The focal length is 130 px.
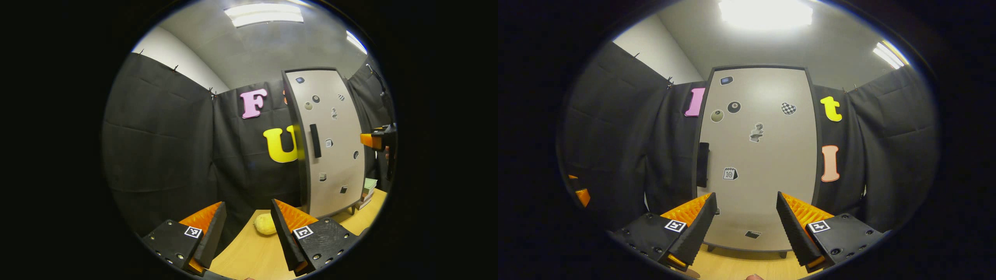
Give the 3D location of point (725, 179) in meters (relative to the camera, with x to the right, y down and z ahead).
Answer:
(-0.063, 0.119, 0.344)

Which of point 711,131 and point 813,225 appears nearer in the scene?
point 813,225

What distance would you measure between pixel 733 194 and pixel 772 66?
20.61 inches

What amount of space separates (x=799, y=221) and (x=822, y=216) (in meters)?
0.024

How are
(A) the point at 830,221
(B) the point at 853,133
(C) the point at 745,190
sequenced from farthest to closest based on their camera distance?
(B) the point at 853,133 > (C) the point at 745,190 > (A) the point at 830,221

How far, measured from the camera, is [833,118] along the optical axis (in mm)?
818

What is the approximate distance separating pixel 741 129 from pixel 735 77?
0.233 metres

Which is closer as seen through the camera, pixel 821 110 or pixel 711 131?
pixel 711 131

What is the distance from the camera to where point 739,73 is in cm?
39.8

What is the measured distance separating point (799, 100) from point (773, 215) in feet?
1.332

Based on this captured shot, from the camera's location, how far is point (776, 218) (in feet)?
0.985

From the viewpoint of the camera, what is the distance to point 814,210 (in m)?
0.089

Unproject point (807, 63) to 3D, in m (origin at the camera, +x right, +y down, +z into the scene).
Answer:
(1.149, -1.731, 1.702)

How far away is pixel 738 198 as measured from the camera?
0.330 meters

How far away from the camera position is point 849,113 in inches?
30.02

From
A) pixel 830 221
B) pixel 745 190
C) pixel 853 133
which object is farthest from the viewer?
pixel 853 133

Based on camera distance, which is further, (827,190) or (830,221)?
(827,190)

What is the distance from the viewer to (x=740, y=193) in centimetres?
33.1

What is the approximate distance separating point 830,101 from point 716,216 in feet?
3.872

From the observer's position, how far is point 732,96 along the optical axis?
383 mm

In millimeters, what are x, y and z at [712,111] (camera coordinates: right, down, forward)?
(-114, -117, 383)

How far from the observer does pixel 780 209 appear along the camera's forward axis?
12.8 cm

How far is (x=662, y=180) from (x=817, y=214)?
108.8cm
